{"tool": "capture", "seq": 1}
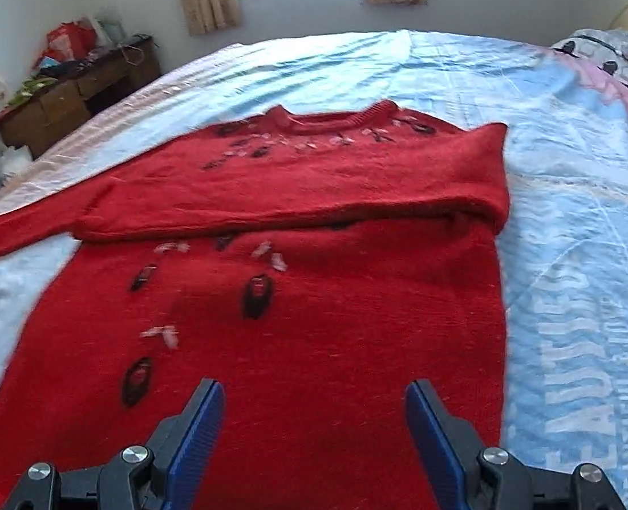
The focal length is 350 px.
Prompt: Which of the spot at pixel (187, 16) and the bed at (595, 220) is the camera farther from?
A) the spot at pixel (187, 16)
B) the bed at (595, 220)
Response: A)

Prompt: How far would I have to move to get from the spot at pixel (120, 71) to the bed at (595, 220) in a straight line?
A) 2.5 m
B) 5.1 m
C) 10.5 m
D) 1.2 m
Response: A)

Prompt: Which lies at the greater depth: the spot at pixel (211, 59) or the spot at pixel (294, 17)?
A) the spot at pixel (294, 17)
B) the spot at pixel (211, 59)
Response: A)

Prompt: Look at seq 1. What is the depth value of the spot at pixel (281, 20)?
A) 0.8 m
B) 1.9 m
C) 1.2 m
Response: B)

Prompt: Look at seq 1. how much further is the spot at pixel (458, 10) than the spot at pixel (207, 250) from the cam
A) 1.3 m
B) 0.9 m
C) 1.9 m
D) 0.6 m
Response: A)

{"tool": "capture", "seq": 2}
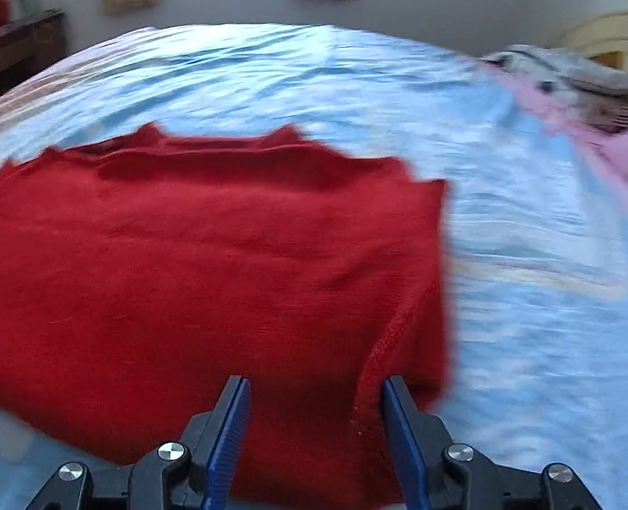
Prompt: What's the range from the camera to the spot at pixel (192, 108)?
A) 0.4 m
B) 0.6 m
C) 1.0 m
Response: A)

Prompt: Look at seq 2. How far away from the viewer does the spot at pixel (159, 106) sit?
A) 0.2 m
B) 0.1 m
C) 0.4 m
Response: C)

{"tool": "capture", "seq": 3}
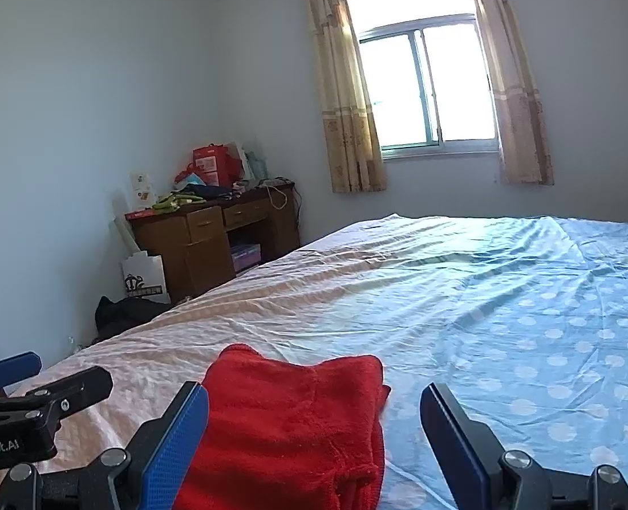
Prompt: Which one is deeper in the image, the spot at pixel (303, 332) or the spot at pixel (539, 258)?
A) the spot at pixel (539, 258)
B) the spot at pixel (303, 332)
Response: A)

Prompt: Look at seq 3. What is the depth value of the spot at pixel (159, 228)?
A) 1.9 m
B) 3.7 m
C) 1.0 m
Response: A)

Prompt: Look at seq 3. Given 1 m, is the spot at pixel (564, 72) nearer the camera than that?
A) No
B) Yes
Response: A)

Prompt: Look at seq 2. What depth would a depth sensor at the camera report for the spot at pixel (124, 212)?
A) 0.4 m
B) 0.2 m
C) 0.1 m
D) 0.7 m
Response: B)

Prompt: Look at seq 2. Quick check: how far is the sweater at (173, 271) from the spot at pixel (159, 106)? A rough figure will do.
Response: 0.3 m

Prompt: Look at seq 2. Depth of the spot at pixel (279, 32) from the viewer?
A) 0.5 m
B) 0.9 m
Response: B)

